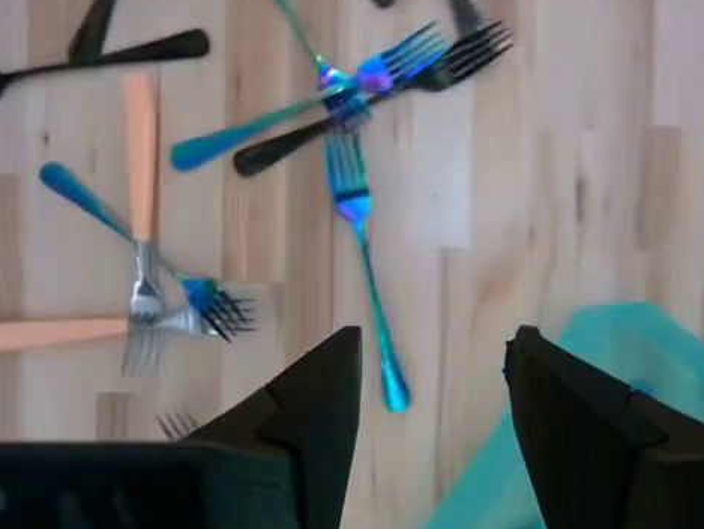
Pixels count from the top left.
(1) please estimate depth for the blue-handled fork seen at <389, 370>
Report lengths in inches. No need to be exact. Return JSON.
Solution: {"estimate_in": 14}
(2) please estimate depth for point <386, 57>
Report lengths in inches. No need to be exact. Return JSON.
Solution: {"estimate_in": 13}
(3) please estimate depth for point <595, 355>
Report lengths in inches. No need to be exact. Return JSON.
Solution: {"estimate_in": 14}
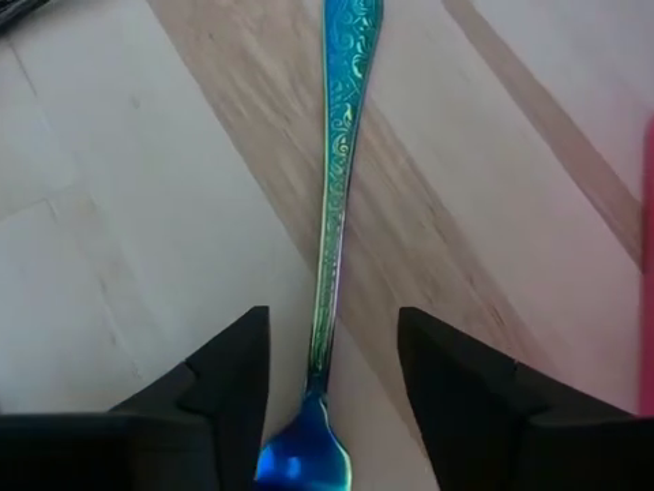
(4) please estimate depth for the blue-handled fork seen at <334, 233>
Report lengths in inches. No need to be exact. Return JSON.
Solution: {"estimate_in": 5}
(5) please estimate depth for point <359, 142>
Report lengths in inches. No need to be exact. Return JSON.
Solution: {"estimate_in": 5}
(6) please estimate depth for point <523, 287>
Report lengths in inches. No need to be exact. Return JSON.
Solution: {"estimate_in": 5}
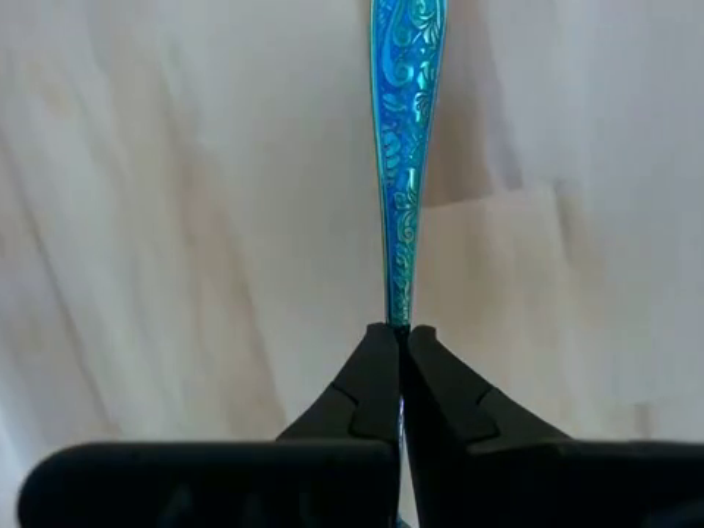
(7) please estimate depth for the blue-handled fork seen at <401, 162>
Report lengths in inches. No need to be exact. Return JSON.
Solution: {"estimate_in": 4}
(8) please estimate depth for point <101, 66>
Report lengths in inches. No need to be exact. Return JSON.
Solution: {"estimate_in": 5}
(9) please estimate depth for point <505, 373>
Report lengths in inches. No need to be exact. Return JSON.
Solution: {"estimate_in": 5}
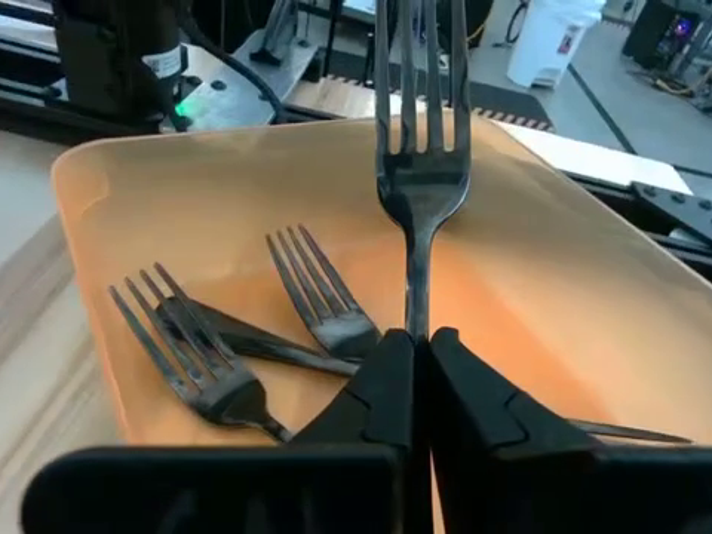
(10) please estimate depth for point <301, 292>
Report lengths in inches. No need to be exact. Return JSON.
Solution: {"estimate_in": 10}
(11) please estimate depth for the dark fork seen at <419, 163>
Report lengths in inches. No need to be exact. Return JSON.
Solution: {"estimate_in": 5}
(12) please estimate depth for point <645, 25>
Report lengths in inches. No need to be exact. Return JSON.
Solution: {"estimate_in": 132}
